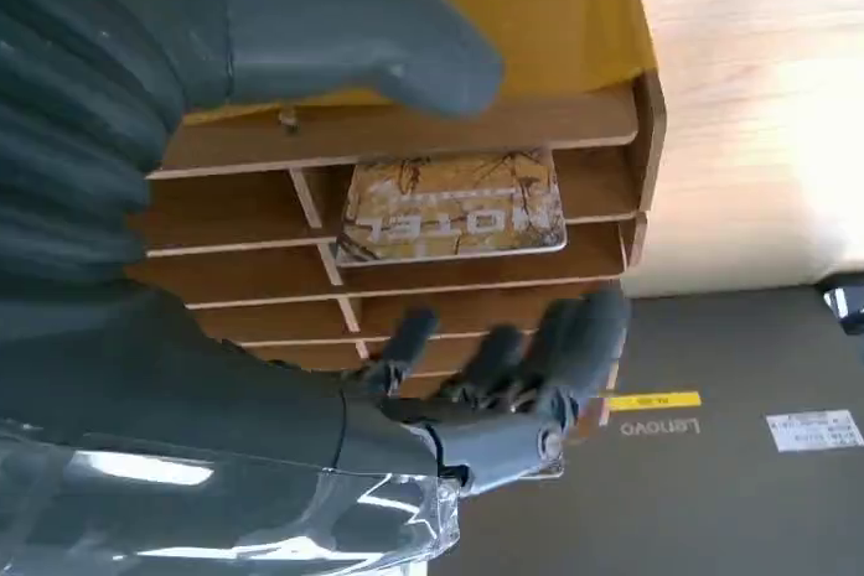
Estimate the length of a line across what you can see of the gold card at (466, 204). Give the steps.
True size ≈ 5.4 cm
Edge pixels: (344, 214), (559, 197)
Size in the image = √((559 - 344)² + (214 - 197)²) = 216 px
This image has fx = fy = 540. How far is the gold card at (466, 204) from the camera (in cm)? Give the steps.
Distance = focal length × true size / size in the image = 540 × 5.4 / 216 = 13.5 cm
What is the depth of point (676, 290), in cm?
50.9
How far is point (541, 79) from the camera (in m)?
0.15
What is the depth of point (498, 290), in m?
0.21
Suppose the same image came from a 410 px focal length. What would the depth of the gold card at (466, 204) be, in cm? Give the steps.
Distance = focal length × true size / size in the image = 410 × 5.4 / 216 = 10.2 cm
